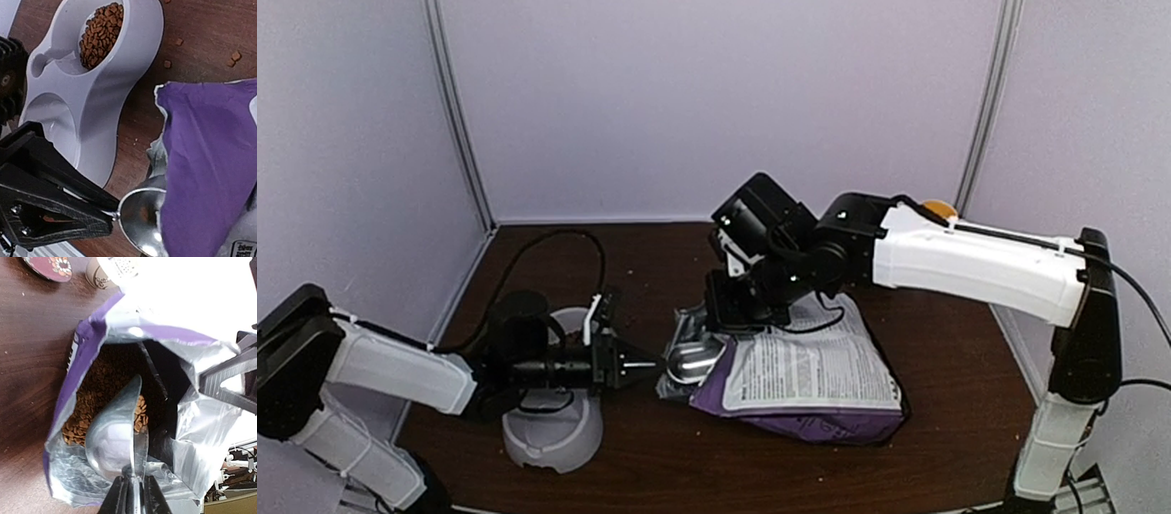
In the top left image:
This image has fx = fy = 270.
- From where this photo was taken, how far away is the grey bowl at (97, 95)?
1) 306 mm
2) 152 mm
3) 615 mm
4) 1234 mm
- 1)
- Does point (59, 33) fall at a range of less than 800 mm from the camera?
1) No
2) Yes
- 2)
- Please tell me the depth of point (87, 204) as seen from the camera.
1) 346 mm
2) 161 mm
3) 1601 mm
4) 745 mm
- 2)
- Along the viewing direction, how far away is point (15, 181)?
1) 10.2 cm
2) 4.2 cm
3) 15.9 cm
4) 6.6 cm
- 3)
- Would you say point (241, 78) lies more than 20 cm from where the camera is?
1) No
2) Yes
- 2)
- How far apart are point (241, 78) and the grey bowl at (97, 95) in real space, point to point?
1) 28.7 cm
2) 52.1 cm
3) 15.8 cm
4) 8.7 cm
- 3)
